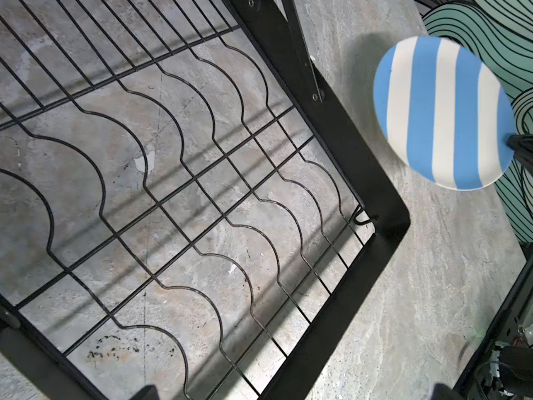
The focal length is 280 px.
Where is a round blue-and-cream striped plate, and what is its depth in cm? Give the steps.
Pixel: (442, 103)
Edges: (385, 54), (503, 172)
Span in pixels = √((503 − 385)² + (172 − 54)²) = 167 px
Physical span ≈ 20.6 cm
Distance = focal length × physical span ÷ span in pixels = 280 × 20.6 ÷ 167 = 34.5 cm
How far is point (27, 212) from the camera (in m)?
0.18
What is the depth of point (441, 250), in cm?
41.7
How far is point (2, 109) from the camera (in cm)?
18.5
